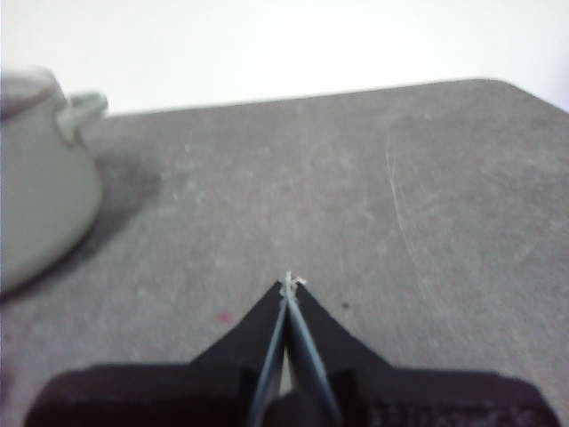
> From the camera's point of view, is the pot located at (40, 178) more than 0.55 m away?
no
